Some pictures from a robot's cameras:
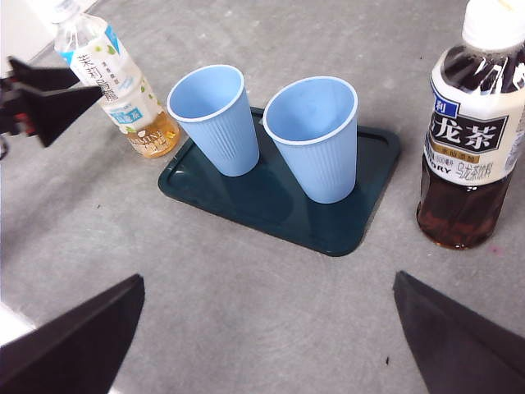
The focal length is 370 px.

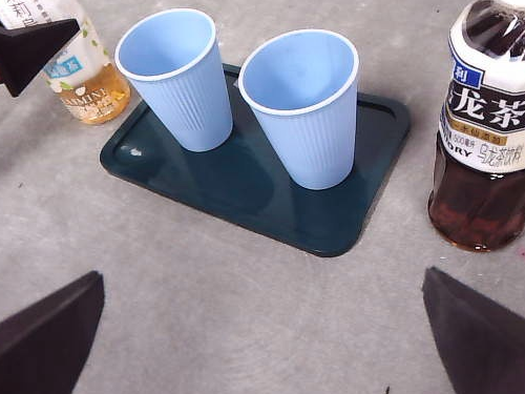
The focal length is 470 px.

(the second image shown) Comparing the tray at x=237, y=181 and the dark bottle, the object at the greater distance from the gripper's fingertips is the tray.
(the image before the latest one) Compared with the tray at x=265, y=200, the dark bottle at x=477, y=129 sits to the right in the photo.
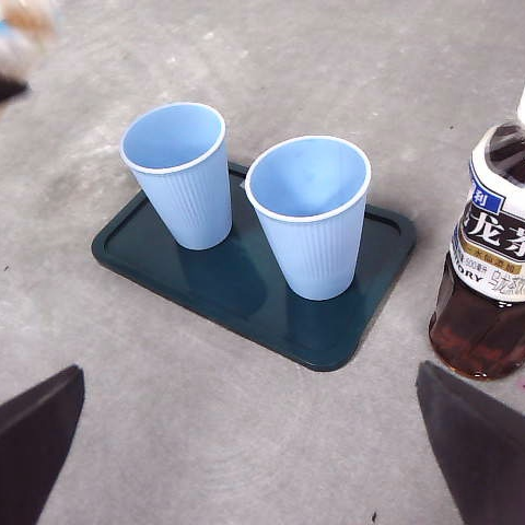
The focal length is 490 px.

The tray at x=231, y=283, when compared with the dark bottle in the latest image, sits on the left.
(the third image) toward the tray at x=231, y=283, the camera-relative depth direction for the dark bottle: farther
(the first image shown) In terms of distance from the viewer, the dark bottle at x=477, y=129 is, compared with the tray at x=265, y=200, closer.
